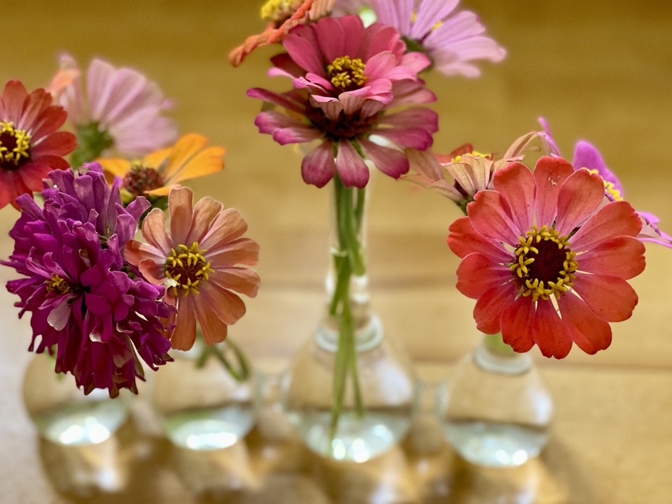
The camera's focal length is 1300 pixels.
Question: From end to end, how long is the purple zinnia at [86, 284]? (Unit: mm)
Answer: Estimated 65 mm.

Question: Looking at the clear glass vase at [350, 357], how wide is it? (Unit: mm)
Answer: That'd be about 43 mm.

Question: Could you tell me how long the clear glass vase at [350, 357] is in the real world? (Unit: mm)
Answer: 108 mm or so.

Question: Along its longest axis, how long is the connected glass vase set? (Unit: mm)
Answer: I'd say 200 mm.

